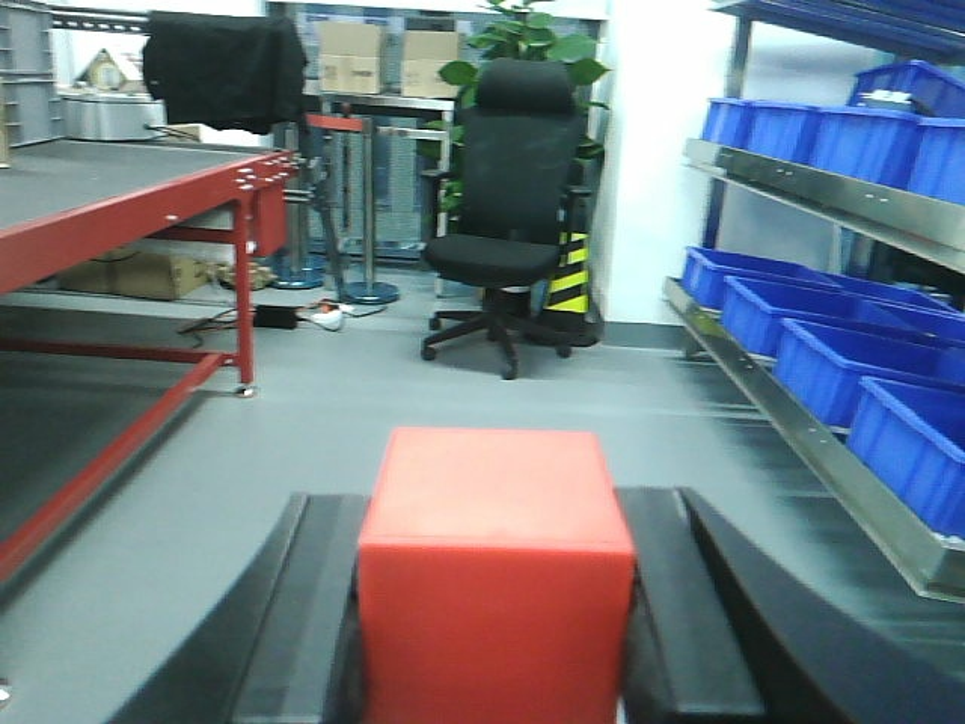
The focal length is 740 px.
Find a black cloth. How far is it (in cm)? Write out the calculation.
Position in the image: (226, 68)
Endpoints: (142, 69), (304, 78)
Span in the image = √((304 − 142)² + (78 − 69)²) = 162 px
Real span ≈ 51.0 cm
Distance = focal length × real span / span in the image = 740 × 51.0 / 162 = 233.0 cm
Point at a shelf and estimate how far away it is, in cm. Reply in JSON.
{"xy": [814, 189], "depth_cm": 176.6}
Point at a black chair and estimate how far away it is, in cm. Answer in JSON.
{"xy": [505, 181], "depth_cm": 302.9}
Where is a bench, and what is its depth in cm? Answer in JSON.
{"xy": [143, 204], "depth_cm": 170.8}
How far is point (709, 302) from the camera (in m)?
2.541
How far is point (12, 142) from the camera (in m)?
2.279
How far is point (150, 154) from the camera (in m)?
2.378
